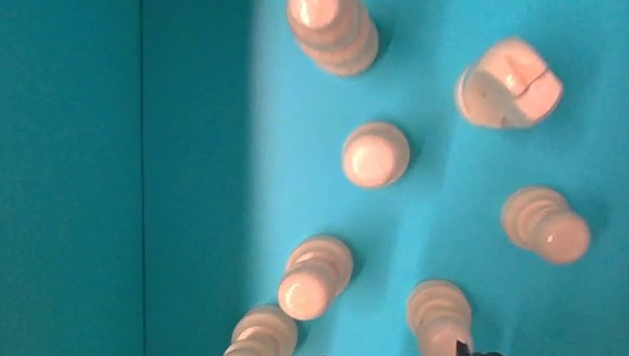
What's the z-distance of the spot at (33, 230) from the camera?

The spot at (33, 230) sits about 9.7 centimetres away.

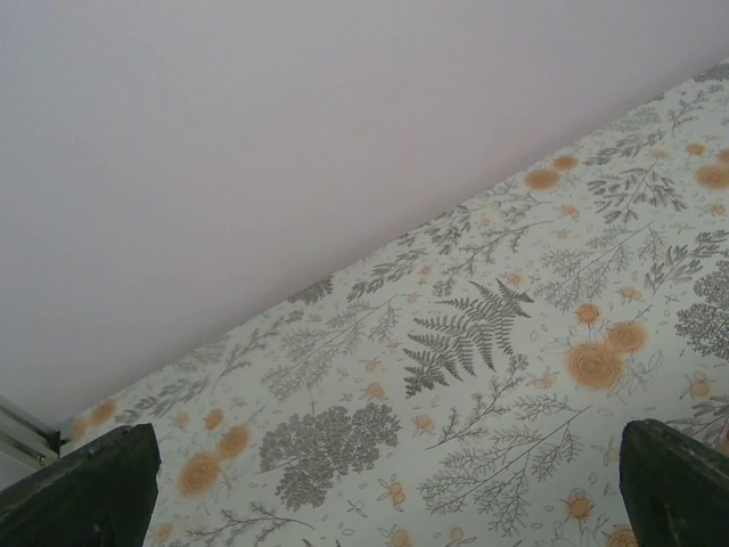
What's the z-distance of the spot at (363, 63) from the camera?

The spot at (363, 63) sits about 47.9 centimetres away.

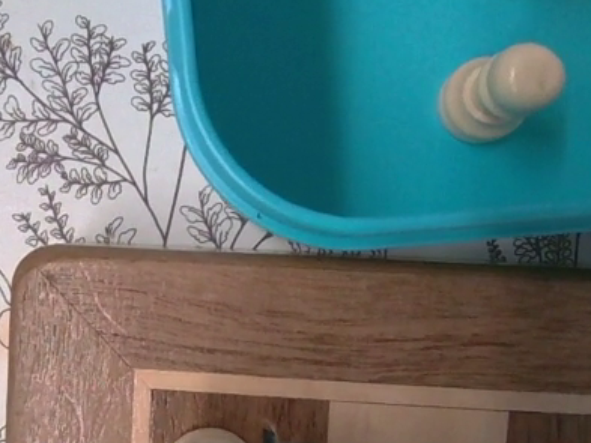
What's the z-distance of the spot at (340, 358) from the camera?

The spot at (340, 358) sits about 10.8 centimetres away.

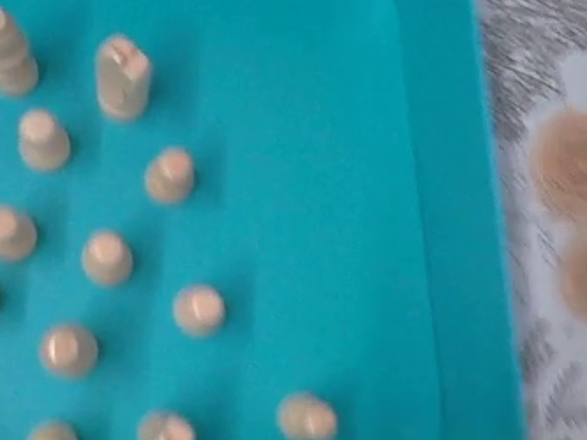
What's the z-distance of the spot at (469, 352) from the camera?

The spot at (469, 352) sits about 23.5 centimetres away.

